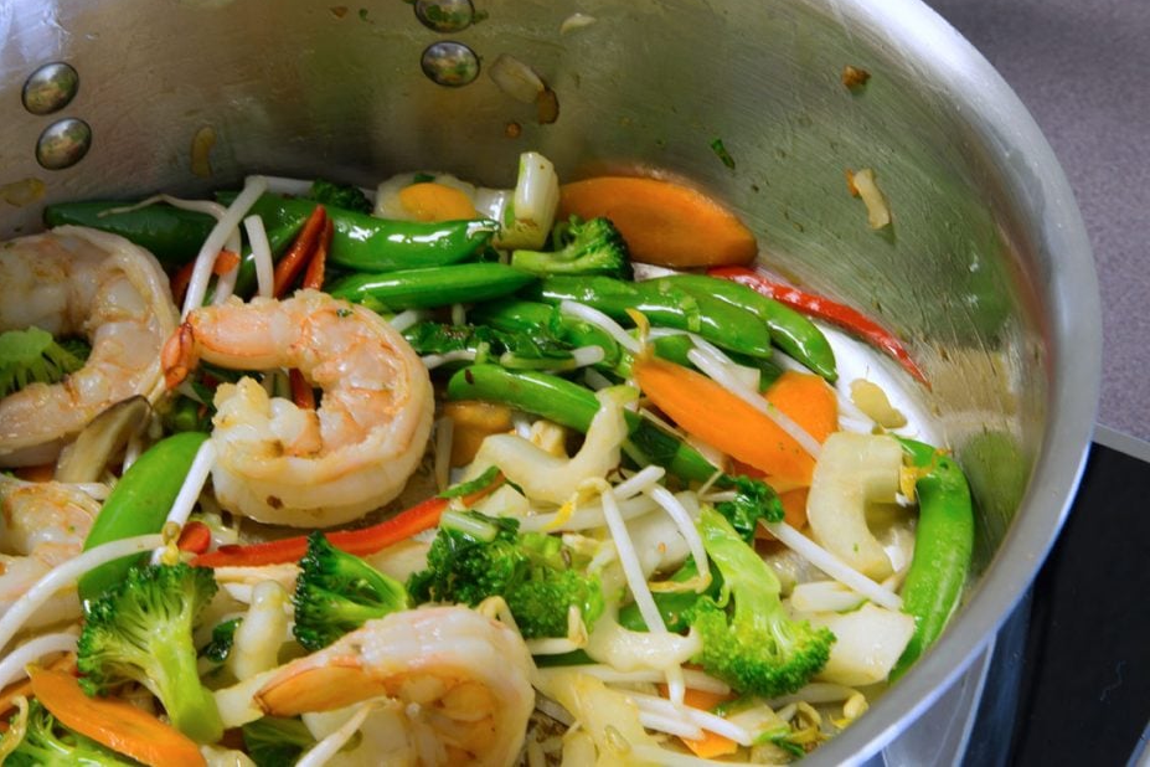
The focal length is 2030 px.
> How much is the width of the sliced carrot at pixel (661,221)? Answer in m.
0.024 meters
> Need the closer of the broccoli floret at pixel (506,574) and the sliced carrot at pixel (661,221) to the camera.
The broccoli floret
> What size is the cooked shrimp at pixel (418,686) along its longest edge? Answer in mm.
60 millimeters
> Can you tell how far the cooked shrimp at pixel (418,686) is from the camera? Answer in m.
0.459 meters
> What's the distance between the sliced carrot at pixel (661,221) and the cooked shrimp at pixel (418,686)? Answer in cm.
19.2 centimeters
